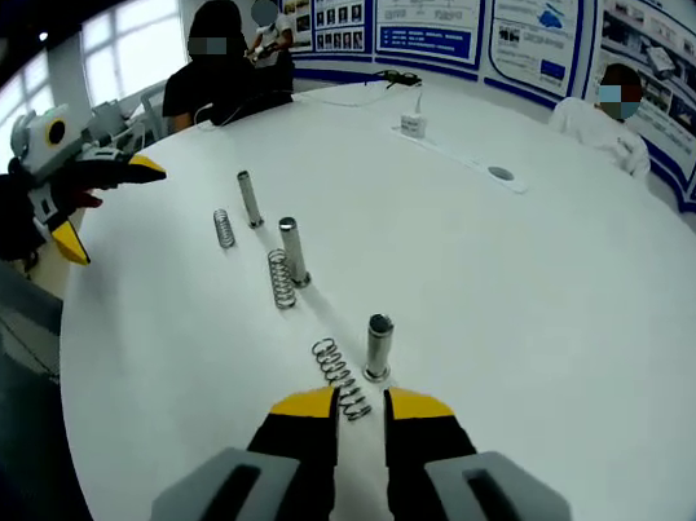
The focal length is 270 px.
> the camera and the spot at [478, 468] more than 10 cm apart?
no
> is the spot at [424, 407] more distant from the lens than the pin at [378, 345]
no
